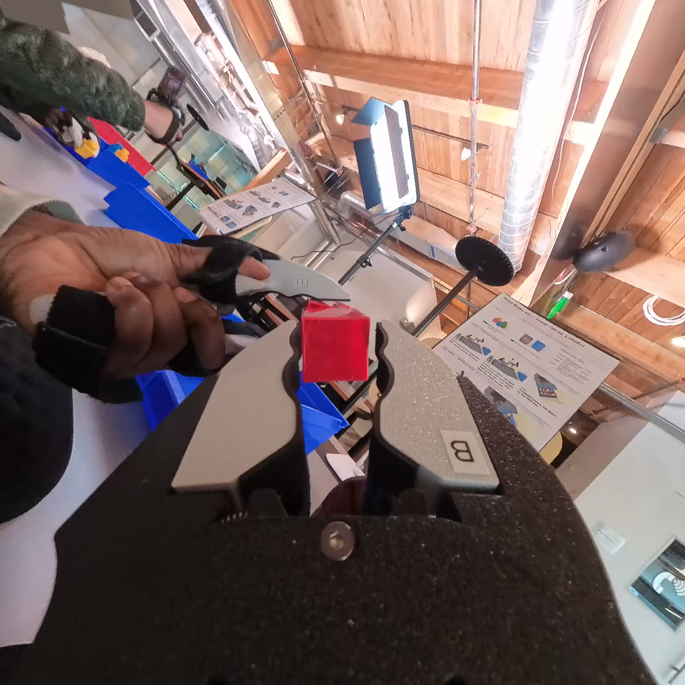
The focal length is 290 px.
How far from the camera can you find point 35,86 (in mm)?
620

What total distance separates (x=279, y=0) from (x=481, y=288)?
4.747 metres

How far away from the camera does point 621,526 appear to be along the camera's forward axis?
337.8cm

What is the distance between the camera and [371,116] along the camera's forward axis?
2.979 ft

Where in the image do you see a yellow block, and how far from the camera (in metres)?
(87, 146), 0.940 metres

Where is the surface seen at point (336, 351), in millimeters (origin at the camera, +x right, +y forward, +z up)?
(-3, 134, -4)

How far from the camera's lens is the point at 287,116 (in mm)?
4437

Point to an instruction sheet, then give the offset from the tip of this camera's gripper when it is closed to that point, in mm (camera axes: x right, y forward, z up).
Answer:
(526, 370), offset (399, 477, -70)

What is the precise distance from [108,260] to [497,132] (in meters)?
3.698

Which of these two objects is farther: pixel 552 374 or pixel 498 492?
pixel 552 374

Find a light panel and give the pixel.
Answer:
(389, 155)

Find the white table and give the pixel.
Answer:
(48, 174)

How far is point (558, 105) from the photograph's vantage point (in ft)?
5.336

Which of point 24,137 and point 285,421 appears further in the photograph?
point 24,137

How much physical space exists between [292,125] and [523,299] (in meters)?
4.336

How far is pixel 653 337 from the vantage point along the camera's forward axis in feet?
10.813

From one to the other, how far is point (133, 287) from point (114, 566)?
12.2 cm

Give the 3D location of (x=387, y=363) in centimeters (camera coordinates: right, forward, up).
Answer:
(1.6, 9.9, -0.7)

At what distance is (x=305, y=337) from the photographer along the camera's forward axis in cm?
13.1

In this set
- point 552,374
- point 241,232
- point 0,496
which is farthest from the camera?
point 241,232

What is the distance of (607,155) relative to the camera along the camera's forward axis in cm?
151.3
